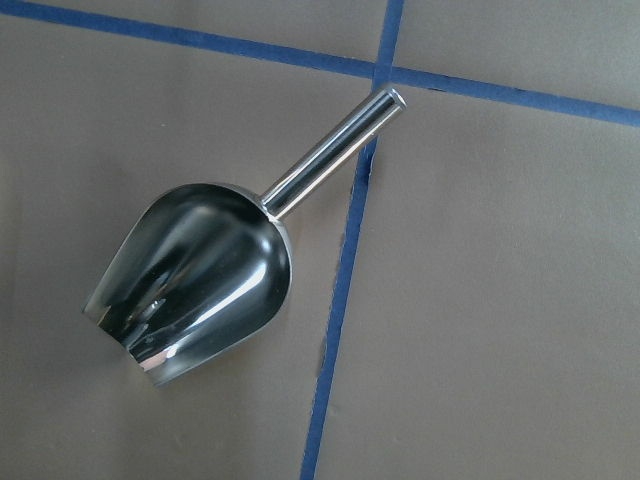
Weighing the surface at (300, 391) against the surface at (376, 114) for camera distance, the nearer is the surface at (376, 114).
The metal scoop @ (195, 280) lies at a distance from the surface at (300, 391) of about 10.9 centimeters.
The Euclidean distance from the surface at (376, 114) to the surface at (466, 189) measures 9.4 centimeters.
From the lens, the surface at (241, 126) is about 30.0 centimeters away.
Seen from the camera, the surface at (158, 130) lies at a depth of 30.1 centimeters.
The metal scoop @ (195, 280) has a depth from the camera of 28.8 centimeters.
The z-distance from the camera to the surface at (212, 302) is 29.0 centimeters.
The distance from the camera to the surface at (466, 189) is 30.4 centimeters.
